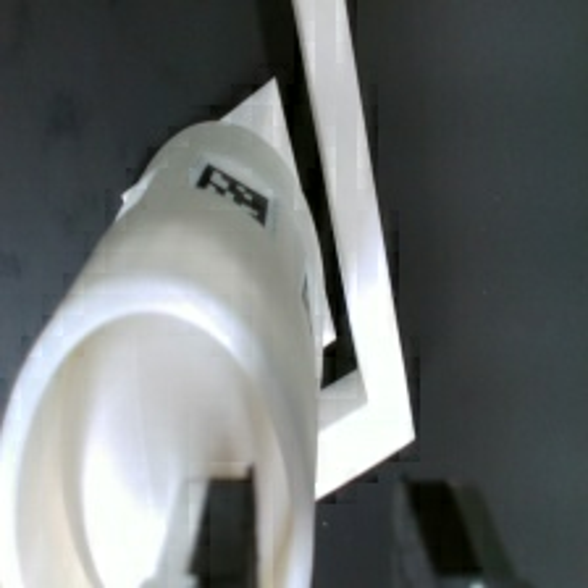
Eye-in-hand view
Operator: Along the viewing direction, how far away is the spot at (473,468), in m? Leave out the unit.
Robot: 0.254
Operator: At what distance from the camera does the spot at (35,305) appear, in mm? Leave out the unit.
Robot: 226
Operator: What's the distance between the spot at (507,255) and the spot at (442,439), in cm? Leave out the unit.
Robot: 7.1
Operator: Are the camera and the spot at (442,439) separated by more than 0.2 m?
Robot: Yes.
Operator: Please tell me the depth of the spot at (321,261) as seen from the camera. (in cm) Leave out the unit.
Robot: 22.5
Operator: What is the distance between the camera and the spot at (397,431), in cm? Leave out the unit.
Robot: 21.7
